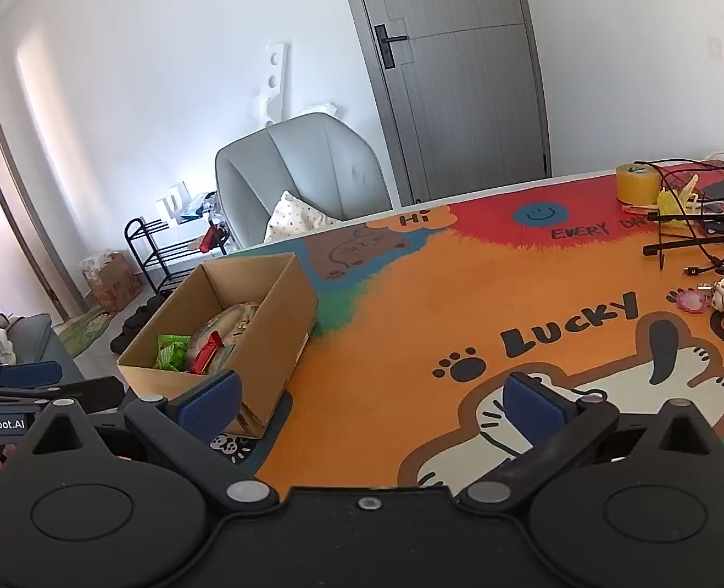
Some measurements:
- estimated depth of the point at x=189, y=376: 1.1 feet.
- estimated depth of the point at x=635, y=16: 2.6 feet.
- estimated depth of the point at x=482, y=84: 6.0 feet.
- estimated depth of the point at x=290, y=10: 5.4 feet.
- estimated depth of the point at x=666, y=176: 1.9 feet.
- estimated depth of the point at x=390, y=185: 7.1 feet.
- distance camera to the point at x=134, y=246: 7.8 feet.
